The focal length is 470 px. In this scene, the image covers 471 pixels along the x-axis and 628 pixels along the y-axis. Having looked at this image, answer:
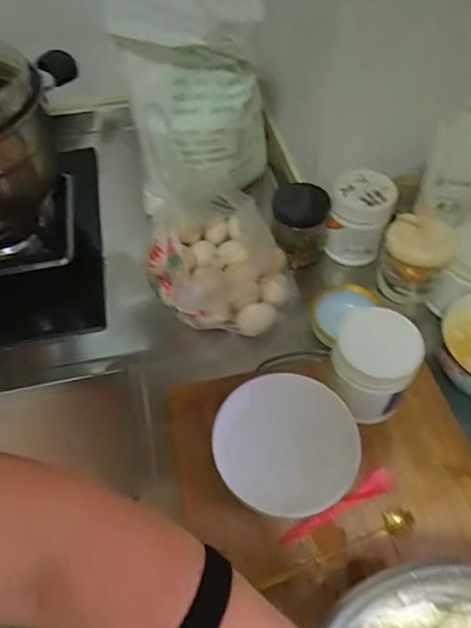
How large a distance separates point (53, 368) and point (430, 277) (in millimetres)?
500

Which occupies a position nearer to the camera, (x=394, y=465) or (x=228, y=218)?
(x=394, y=465)

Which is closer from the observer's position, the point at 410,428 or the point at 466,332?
the point at 410,428

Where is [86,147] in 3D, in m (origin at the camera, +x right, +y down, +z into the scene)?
(-0.296, -0.331, 0.940)

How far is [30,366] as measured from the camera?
0.636 meters

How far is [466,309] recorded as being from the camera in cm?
59.9

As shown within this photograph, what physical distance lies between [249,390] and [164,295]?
202mm

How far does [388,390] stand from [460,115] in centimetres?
32.4

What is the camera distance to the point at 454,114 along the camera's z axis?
544mm

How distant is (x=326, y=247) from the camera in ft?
2.302

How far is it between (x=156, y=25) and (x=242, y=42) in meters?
0.105

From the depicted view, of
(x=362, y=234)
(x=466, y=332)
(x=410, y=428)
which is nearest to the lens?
(x=410, y=428)

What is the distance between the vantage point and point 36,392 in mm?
610

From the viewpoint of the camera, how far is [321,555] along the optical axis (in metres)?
0.476

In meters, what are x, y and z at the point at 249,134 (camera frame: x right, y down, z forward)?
(0.021, -0.262, 0.691)

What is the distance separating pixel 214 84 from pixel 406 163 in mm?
368

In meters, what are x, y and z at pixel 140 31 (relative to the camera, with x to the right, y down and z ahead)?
(-0.112, -0.332, 0.555)

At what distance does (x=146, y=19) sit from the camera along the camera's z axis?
0.537m

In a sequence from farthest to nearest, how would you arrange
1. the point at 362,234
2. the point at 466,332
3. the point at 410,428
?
the point at 362,234 > the point at 466,332 > the point at 410,428

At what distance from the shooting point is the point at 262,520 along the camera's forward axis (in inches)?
19.51

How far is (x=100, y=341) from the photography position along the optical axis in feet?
2.122
